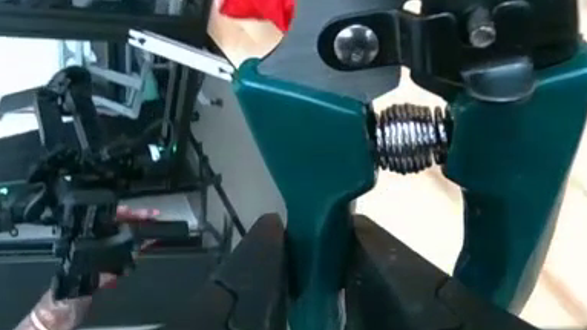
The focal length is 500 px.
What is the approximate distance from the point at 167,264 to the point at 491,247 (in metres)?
2.88

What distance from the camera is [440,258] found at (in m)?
0.35

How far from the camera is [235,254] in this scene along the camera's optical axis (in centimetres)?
8.3

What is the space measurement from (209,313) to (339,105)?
0.04 meters

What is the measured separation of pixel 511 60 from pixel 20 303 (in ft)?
9.71

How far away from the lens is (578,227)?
0.878ft

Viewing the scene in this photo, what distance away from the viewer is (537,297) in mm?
291

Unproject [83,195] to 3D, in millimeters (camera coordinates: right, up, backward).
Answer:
(-305, -44, -704)

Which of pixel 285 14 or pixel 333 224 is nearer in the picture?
pixel 333 224

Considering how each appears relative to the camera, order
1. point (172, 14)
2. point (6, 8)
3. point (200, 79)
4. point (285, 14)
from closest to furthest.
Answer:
1. point (285, 14)
2. point (6, 8)
3. point (172, 14)
4. point (200, 79)

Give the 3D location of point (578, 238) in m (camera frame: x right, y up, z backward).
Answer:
(0.150, -0.039, -0.267)

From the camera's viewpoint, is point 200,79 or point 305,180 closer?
point 305,180

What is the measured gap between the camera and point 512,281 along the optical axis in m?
0.10

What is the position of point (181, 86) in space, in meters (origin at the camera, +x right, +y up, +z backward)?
(-0.179, 0.125, -0.775)

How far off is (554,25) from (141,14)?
66.8 cm

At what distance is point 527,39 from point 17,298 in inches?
116.30

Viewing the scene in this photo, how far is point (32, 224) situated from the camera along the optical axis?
0.73m

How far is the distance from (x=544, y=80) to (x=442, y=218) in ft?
0.93

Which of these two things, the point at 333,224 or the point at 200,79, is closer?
the point at 333,224

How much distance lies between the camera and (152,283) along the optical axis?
108.99 inches

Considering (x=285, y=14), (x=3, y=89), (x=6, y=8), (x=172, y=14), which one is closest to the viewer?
(x=285, y=14)

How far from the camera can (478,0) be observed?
73mm

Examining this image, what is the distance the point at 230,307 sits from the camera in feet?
0.21
